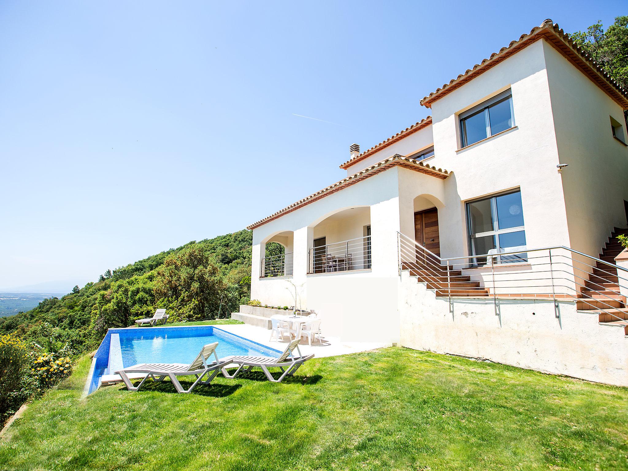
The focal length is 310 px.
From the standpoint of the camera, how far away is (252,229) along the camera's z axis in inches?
762

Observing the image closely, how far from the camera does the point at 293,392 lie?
16.4 ft

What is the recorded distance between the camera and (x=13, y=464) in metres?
3.22

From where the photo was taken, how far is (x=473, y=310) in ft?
22.4

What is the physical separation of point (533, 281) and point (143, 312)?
22.4m

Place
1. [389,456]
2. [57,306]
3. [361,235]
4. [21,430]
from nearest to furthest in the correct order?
[389,456], [21,430], [361,235], [57,306]

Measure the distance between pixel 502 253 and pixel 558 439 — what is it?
580 cm

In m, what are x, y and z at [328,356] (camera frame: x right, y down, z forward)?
(0.35, 2.86, 7.34)

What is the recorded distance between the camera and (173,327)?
14742 millimetres

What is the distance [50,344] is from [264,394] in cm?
797

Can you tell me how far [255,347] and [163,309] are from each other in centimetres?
1089

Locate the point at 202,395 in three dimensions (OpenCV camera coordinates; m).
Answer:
(-1.79, 2.56, 4.99)

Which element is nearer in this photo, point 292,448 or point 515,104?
point 292,448

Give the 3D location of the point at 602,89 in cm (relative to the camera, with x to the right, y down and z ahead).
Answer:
(924, -466, 996)

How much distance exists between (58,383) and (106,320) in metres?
20.9

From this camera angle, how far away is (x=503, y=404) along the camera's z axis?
425 cm

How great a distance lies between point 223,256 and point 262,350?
118 ft

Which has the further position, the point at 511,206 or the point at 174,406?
the point at 511,206

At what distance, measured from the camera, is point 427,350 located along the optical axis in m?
7.61

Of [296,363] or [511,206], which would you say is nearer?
[296,363]

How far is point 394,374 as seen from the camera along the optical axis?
5.79m

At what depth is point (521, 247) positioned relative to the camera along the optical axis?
7930 mm

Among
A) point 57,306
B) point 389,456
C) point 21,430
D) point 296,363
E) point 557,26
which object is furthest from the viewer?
point 57,306
